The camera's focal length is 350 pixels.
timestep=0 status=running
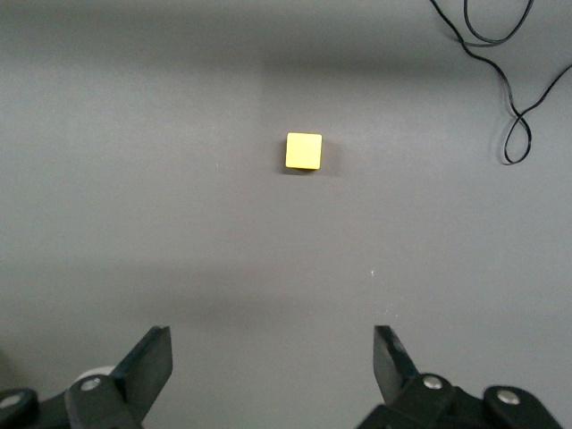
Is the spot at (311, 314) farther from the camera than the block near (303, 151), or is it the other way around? spot at (311, 314)
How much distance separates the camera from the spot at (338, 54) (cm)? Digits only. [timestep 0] 53.4
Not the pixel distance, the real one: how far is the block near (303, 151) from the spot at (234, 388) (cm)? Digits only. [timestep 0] 43.1
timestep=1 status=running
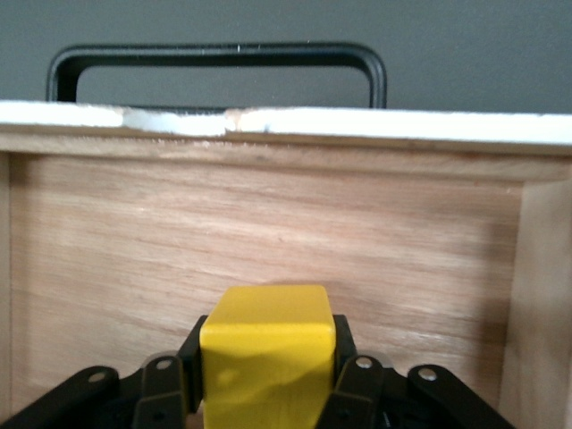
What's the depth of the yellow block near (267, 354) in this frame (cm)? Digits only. 12.5
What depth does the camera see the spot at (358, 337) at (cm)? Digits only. 18.9
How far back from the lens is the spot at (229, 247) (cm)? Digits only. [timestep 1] 19.5
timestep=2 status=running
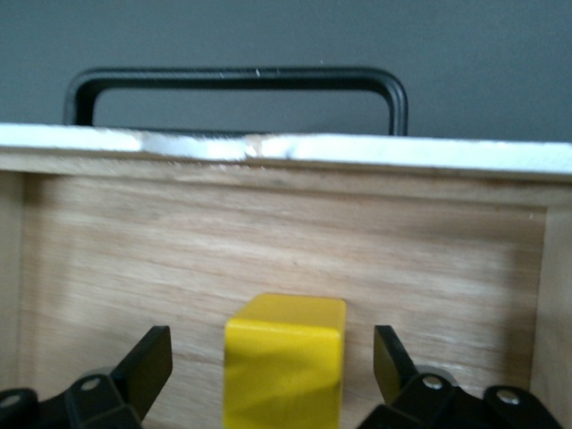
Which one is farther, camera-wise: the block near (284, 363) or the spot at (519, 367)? spot at (519, 367)
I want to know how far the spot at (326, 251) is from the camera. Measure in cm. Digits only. 18.4
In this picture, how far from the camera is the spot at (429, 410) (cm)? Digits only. 9.1
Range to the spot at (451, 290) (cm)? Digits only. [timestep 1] 18.0
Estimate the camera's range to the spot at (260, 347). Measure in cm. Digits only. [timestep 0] 59.9
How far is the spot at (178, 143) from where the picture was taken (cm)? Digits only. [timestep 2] 13.3
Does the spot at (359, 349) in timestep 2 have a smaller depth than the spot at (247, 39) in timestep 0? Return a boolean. true
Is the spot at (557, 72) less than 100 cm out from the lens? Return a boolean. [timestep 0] true
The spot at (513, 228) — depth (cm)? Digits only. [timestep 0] 55.1
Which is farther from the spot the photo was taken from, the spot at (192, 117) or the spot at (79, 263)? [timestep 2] spot at (192, 117)
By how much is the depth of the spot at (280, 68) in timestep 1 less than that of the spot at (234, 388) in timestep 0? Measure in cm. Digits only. 31.9
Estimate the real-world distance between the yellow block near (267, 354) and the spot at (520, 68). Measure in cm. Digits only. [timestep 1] 28.3
